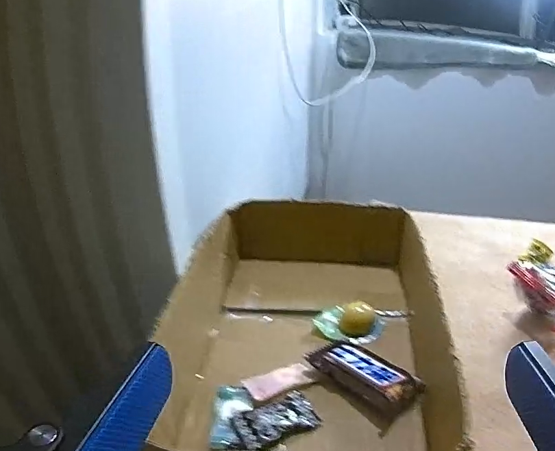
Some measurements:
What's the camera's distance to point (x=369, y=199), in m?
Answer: Approximately 0.930 m
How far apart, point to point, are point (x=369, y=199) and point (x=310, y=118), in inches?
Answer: Approximately 8.9 in
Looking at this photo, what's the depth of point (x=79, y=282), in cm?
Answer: Approximately 32.0 cm
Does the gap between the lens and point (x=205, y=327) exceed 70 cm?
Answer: No
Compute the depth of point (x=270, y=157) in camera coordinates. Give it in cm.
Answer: Approximately 56.3 cm
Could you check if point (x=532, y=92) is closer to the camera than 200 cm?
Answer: Yes
